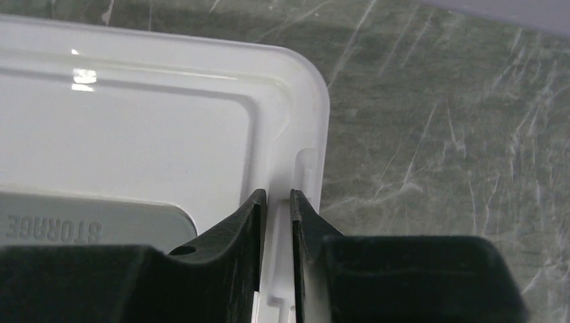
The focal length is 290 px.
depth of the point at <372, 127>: 30.8 cm
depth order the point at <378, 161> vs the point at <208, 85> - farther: the point at <378, 161>
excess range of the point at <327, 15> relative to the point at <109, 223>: 16.4 cm
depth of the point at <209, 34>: 30.6 cm
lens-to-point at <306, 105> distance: 15.1 cm
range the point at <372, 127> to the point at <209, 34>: 19.8 cm
